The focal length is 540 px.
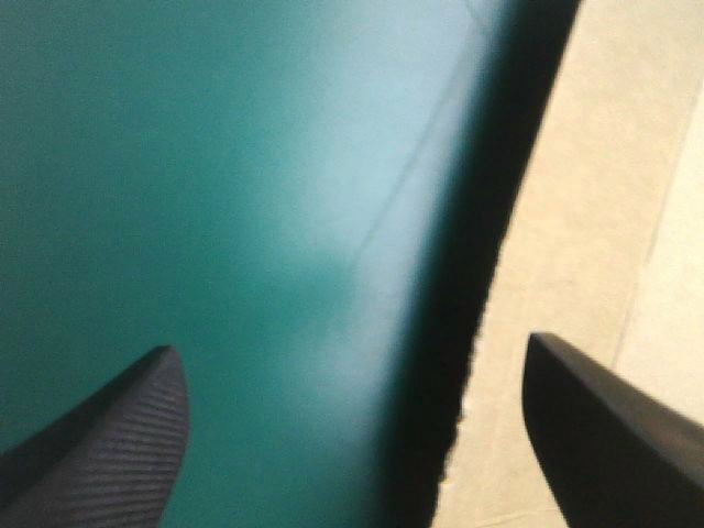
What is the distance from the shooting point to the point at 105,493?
83 millimetres

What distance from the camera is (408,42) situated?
0.23m

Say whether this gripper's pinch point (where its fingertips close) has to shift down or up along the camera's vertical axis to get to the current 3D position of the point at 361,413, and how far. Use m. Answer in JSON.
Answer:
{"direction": "down", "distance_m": 0.044}

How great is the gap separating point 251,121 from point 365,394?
0.12 meters

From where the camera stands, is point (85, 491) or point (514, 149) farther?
point (514, 149)

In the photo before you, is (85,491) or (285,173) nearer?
(85,491)

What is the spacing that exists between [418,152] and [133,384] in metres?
0.17

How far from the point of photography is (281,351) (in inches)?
8.95

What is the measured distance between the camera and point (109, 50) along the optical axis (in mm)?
215

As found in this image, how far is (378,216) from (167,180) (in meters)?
0.09

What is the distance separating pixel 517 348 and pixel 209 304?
0.13m

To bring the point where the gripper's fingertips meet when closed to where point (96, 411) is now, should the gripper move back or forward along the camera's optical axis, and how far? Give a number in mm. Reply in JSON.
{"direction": "back", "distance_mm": 32}

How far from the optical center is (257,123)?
0.22 m

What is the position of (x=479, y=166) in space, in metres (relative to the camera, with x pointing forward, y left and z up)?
(0.240, -0.058, 0.031)

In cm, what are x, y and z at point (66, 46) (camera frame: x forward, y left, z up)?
(21.2, 10.9, 7.4)

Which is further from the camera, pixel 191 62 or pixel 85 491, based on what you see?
pixel 191 62

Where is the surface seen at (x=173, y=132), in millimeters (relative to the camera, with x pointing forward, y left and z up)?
(218, 70, 42)

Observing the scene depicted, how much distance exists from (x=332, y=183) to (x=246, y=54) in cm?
6.3

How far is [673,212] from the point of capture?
0.838ft

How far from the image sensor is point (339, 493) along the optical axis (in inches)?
9.22

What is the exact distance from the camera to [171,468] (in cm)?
10.9

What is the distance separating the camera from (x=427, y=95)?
0.767ft

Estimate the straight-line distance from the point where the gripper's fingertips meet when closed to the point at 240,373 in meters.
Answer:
0.12

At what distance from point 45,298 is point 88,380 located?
0.04 meters

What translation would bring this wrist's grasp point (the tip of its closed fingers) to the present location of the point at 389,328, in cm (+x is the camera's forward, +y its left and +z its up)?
(11.5, -1.7, -0.8)
